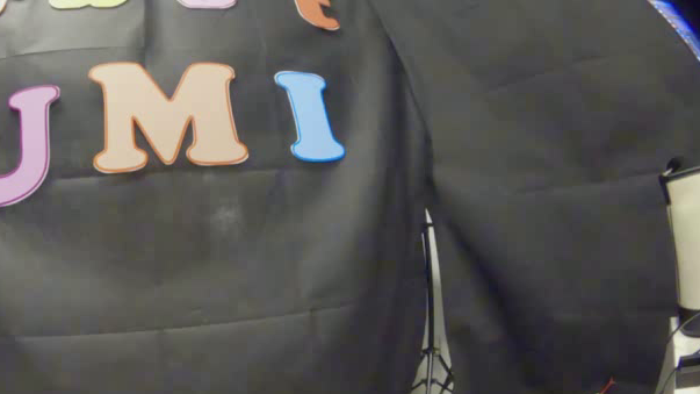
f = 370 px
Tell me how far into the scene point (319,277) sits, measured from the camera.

76.3 cm

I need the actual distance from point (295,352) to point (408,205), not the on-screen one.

51.8 cm

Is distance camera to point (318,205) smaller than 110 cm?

yes

